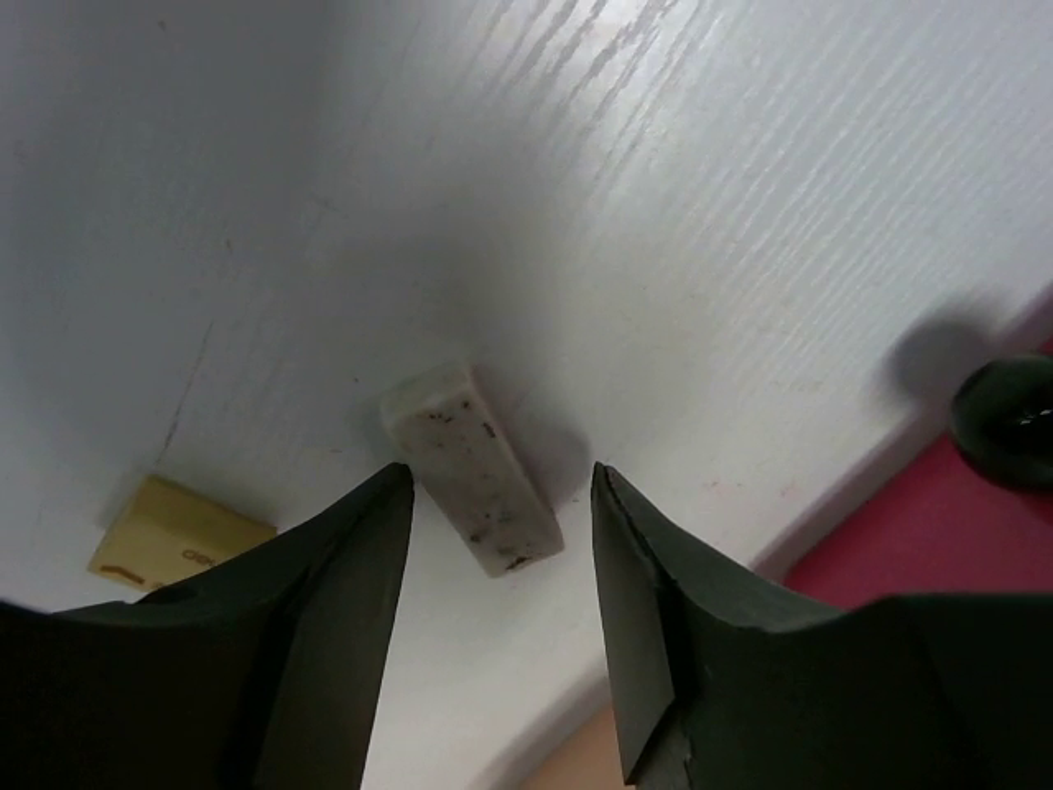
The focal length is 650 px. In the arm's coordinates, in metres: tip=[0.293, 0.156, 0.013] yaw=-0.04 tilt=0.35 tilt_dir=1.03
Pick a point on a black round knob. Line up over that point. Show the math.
Black round knob: at (1004, 404)
Going straight down, the gripper lands at: (499, 476)
Gap right in the image ≈ 0.100 m
Gap up in the image ≈ 0.026 m
Image right, in the arm's axes = (cos(yaw), sin(yaw)) = (cos(-0.04), sin(-0.04)) = (0.999, -0.040)
Image up, in the arm's axes = (-sin(yaw), cos(yaw)) = (0.040, 0.999)
Move = gap right × image right + gap up × image up = 0.100 × (0.999, -0.040) + 0.026 × (0.040, 0.999) = (0.101, 0.022) m
Target = tip + move = (0.293, 0.156) + (0.101, 0.022) = (0.394, 0.178) m
Distance to move = √(0.101² + 0.022²) = 0.103 m
Lined up before moving (within 0.02 m)? 0.103 ≥ 0.02, so no
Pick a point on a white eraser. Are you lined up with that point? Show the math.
White eraser: at (445, 428)
Going straight down, the gripper lands at: (499, 476)
Gap right in the image ≈ -0.012 m
Gap up in the image ≈ 0.020 m
Image right, in the arm's axes = (cos(yaw), sin(yaw)) = (cos(-0.04), sin(-0.04)) = (0.999, -0.040)
Image up, in the arm's axes = (-sin(yaw), cos(yaw)) = (0.040, 0.999)
Move = gap right × image right + gap up × image up = -0.012 × (0.999, -0.040) + 0.020 × (0.040, 0.999) = (-0.011, 0.020) m
Target = tip + move = (0.293, 0.156) + (-0.011, 0.020) = (0.282, 0.176) m
Distance to move = √((-0.011)² + 0.020²) = 0.023 m
Lined up (within 0.02 m)? 0.023 ≥ 0.02, so no
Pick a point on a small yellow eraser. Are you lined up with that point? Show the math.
Small yellow eraser: at (170, 535)
Going straight down, the gripper lands at: (499, 476)
Gap right in the image ≈ -0.072 m
Gap up in the image ≈ -0.004 m
Image right, in the arm's axes = (cos(yaw), sin(yaw)) = (cos(-0.04), sin(-0.04)) = (0.999, -0.040)
Image up, in the arm's axes = (-sin(yaw), cos(yaw)) = (0.040, 0.999)
Move = gap right × image right + gap up × image up = -0.072 × (0.999, -0.040) + (-0.004) × (0.040, 0.999) = (-0.072, -0.001) m
Target = tip + move = (0.293, 0.156) + (-0.072, -0.001) = (0.221, 0.155) m
Distance to move = √((-0.072)² + (-0.001)²) = 0.072 m
Lined up (within 0.02 m)? 0.072 ≥ 0.02, so no
